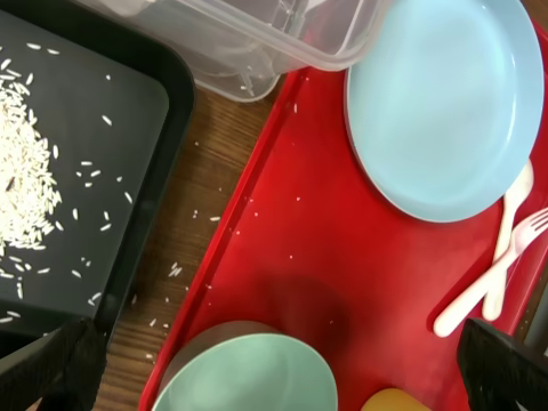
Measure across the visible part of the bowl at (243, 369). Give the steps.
Actual span: about 9.7 cm
Edge pixels: (168, 365), (328, 365)
Span in pixels = 328 - 168 = 160 px
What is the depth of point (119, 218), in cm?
21.9
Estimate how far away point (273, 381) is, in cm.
26.7
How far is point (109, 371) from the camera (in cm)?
23.3
